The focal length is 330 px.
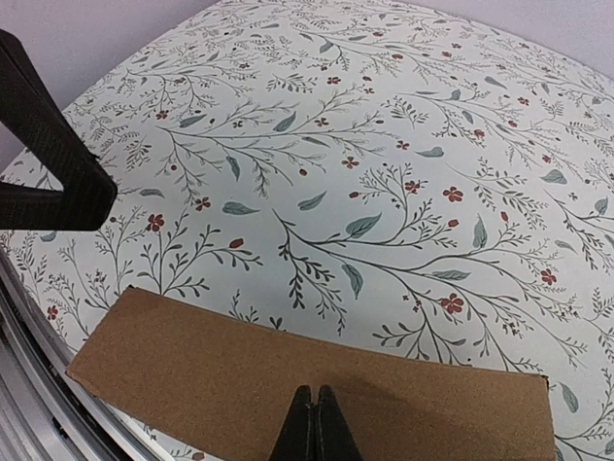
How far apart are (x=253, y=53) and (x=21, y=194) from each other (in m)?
0.415

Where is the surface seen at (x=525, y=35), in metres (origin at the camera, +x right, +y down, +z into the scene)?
(0.381, -0.340, 0.421)

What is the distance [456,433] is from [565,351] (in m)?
0.167

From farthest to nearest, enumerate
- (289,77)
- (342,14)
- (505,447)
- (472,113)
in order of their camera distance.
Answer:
(342,14) → (289,77) → (472,113) → (505,447)

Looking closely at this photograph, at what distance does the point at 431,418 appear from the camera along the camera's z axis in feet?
0.296

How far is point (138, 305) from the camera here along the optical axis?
12.3 cm

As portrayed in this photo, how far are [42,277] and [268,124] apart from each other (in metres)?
0.276

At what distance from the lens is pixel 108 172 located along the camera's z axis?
1.029 feet

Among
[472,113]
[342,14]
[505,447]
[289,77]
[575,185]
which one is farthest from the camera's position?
[342,14]

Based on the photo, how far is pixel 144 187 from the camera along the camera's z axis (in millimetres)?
294

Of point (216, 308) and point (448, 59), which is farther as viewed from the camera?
point (448, 59)

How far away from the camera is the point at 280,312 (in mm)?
218

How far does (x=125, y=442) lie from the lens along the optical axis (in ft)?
0.573

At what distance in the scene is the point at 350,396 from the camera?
98mm

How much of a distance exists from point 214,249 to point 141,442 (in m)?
0.155

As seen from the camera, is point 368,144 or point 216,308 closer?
point 216,308

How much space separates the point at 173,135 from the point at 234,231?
0.512 feet

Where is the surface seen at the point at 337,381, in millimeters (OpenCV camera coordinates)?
(10, 50, 102)

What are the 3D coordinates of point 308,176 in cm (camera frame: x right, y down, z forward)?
(0.1, -4.6, 28.0)

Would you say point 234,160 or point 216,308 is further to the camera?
point 234,160

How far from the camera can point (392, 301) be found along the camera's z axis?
216 millimetres

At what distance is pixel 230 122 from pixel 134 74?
10.01 inches

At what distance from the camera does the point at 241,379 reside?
0.103 meters
